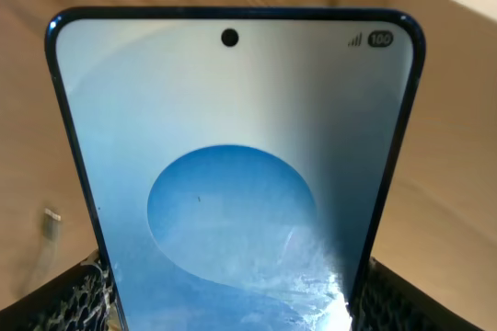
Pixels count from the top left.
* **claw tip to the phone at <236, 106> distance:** 55 mm
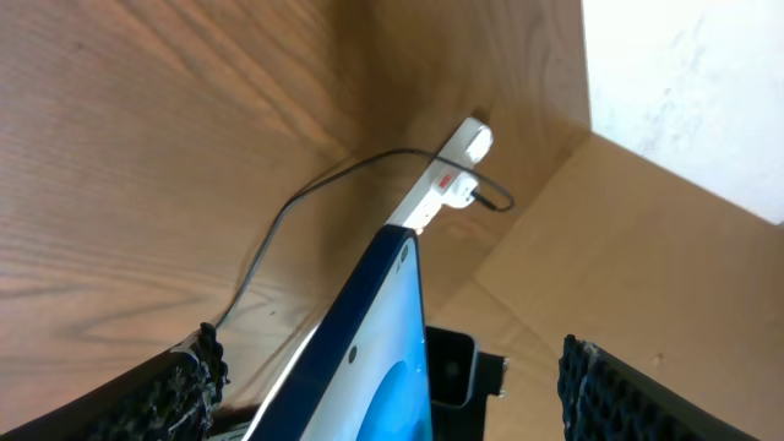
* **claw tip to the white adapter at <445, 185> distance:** 394 mm
